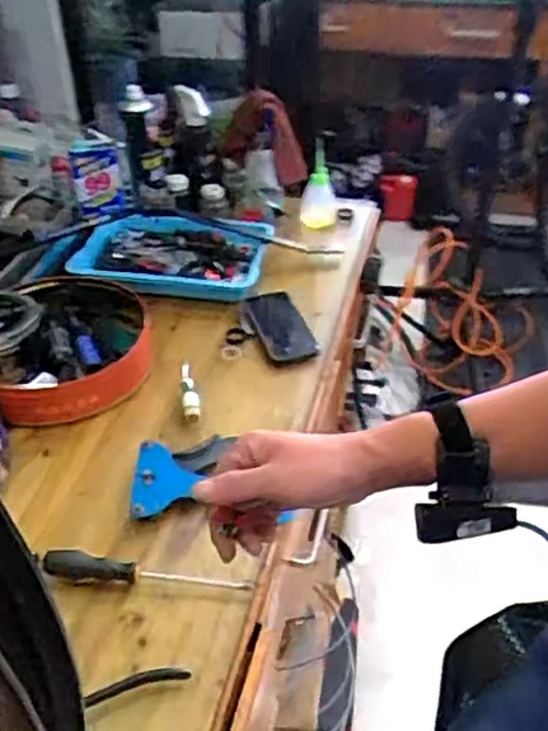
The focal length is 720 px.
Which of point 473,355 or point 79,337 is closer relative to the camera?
point 79,337

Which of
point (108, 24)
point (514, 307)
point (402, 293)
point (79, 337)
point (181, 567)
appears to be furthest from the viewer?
point (514, 307)

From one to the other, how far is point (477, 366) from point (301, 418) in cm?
145.6

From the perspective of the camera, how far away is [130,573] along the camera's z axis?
0.783 metres

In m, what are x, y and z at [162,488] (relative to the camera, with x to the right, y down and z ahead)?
(-0.133, 0.147, 0.861)

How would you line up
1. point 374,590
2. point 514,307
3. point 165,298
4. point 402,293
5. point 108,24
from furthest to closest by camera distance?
point 514,307, point 402,293, point 374,590, point 108,24, point 165,298

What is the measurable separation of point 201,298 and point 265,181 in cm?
42.6

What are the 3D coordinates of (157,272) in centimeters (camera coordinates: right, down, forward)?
(-20.1, -16.0, 125.2)

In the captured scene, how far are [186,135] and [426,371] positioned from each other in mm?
1226

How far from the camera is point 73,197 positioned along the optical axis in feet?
4.487

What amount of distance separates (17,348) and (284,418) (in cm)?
39.8

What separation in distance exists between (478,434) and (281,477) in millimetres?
147

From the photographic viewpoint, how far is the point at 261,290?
1.259 m

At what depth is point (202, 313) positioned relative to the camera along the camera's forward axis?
1.230 metres

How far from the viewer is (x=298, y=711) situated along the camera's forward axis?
3.502ft

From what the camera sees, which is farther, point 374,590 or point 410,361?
point 410,361

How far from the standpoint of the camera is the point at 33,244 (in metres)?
1.270

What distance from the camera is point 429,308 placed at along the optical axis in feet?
8.187

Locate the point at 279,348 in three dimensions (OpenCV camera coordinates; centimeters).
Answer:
(0.8, -2.7, 118.2)

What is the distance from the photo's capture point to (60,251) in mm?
1267

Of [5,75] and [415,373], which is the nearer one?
[5,75]

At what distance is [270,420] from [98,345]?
1.011 ft

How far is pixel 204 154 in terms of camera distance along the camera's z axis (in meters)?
1.445
